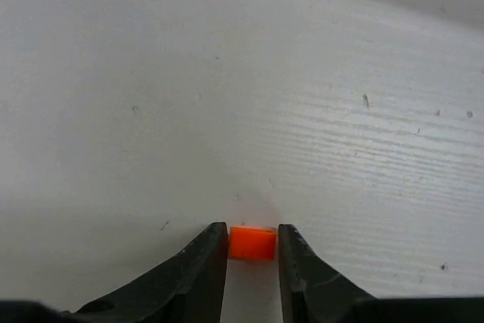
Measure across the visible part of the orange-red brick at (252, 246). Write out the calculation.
Actual size ~ 1.2 cm
Endpoints: (252, 227), (252, 260)
Size in the image = 260 - 227 = 33 px
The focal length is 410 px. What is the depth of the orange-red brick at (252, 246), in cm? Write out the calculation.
Distance from the camera = focal length * actual size / size in the image = 410 * 1.2 / 33 = 14.9 cm
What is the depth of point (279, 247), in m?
0.146
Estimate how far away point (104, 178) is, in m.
0.151
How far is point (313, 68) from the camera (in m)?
0.159
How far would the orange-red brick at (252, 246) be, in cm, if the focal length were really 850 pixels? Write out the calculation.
Distance from the camera = focal length * actual size / size in the image = 850 * 1.2 / 33 = 30.9 cm
